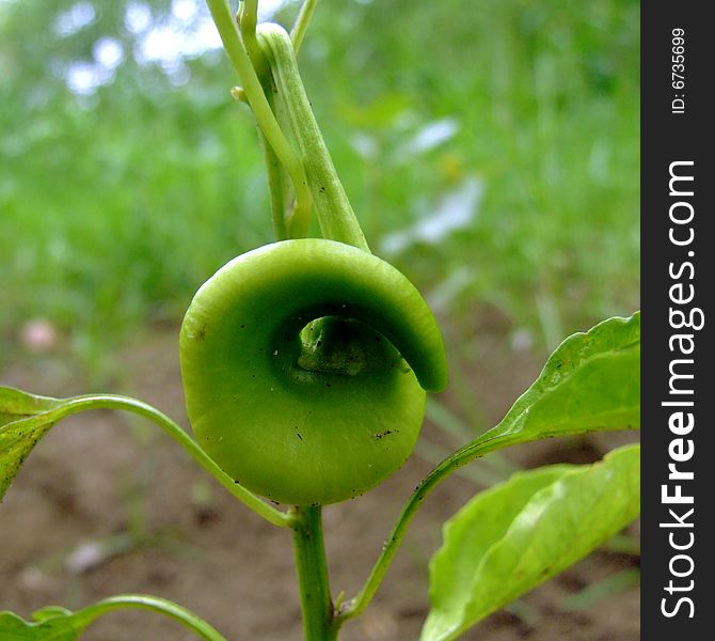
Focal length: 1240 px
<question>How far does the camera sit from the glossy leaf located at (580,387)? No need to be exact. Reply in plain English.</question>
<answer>The glossy leaf located at (580,387) is at a depth of 21 cm.</answer>
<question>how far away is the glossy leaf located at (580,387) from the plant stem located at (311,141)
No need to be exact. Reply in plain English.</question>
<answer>The plant stem located at (311,141) and the glossy leaf located at (580,387) sit about 6 cm from each other.</answer>
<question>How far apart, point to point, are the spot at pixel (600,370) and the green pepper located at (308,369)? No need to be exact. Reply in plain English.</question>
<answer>Measured in 3D, the distance from the spot at pixel (600,370) to the green pepper located at (308,369) is 5 cm.</answer>
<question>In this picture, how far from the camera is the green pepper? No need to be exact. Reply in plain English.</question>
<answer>The range from the camera to the green pepper is 21 cm.</answer>
